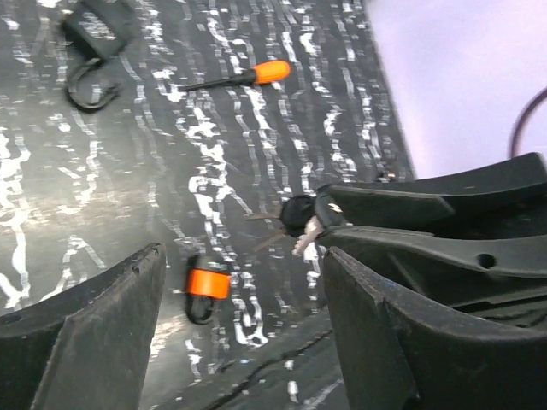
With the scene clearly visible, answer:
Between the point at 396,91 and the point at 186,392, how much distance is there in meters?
0.712

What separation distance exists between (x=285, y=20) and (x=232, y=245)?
393 millimetres

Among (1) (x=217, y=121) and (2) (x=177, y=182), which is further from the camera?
(1) (x=217, y=121)

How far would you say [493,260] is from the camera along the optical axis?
187 millimetres

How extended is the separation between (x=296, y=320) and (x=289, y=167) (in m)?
0.212

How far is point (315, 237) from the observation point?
19.7 centimetres

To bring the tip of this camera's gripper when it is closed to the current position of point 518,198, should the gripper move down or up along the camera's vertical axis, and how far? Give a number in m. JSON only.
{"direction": "up", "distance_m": 0.023}

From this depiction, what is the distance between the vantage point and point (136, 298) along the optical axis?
10.9cm

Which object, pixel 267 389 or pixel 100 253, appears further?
pixel 267 389

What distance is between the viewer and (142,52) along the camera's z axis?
0.413 meters

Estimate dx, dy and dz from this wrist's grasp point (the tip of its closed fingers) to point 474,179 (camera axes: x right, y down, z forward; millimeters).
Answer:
(125, -33, 65)

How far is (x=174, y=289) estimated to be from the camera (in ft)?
1.256

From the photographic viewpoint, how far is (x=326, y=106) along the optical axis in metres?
0.633

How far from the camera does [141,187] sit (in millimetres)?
380

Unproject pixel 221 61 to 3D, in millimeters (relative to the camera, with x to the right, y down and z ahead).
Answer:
(-70, -193, 493)

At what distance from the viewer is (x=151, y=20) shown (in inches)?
16.96

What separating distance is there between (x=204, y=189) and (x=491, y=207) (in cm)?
29.9

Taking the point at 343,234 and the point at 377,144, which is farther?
the point at 377,144

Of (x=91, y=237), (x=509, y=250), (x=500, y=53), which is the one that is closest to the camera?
(x=509, y=250)

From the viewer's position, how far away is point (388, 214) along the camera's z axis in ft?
0.724

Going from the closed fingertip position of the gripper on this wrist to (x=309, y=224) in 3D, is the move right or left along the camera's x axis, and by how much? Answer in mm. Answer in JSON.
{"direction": "right", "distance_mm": 32}

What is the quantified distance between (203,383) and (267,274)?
0.485 feet

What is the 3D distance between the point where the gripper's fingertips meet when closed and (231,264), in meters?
0.292

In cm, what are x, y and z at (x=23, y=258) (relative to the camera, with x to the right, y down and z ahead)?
(-21.1, 4.5, 29.6)

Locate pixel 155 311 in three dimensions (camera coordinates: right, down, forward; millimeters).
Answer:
(-44, 39, 132)

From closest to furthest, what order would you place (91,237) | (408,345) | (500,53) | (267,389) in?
(408,345), (91,237), (267,389), (500,53)

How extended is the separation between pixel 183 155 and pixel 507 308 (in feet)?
1.103
